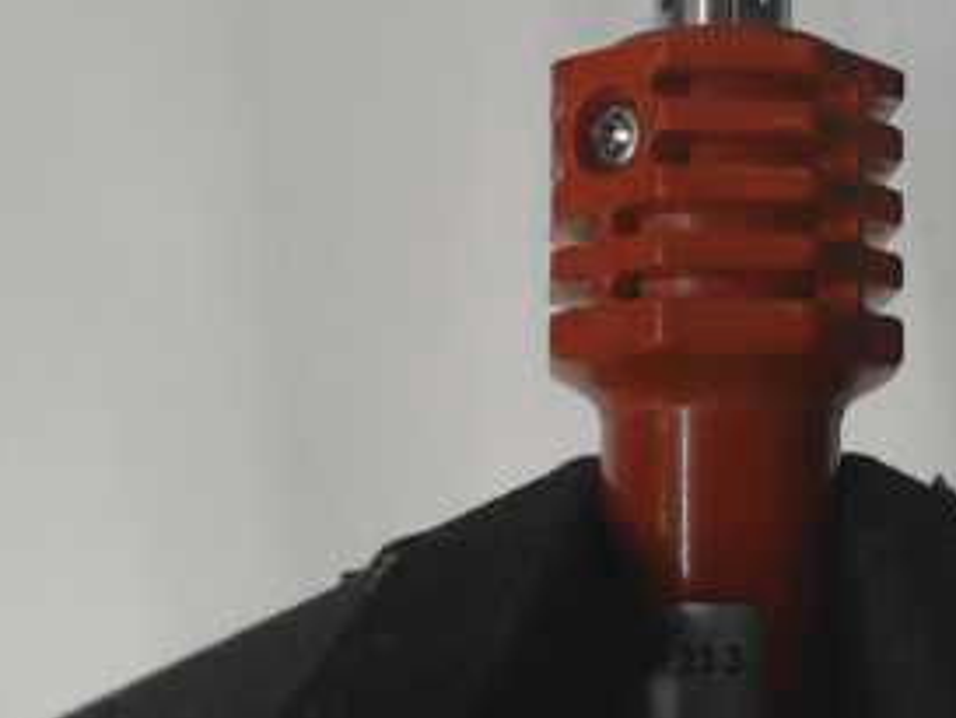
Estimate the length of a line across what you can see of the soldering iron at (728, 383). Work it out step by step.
Actual size ≈ 2.0 cm
Edges: (569, 383), (873, 383)
Apparent size = 873 − 569 = 304 px
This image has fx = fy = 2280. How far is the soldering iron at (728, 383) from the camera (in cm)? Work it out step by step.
Distance = focal length × actual size ÷ apparent size = 2280 × 2.0 ÷ 304 = 15.0 cm
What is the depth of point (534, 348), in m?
0.210
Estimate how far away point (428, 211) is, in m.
0.207
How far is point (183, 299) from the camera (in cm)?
20.6
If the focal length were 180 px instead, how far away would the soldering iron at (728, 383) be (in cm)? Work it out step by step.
Distance = focal length × actual size ÷ apparent size = 180 × 2.0 ÷ 304 = 1.2 cm
